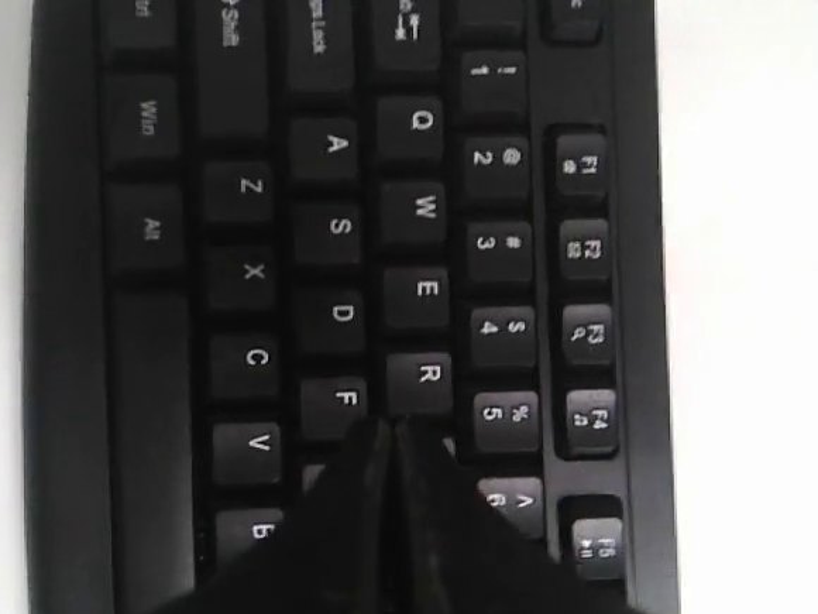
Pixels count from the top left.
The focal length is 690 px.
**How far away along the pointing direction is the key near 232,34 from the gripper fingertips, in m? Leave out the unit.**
0.058

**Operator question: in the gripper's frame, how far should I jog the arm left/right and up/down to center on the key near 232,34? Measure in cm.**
3.3 left and 7.6 up

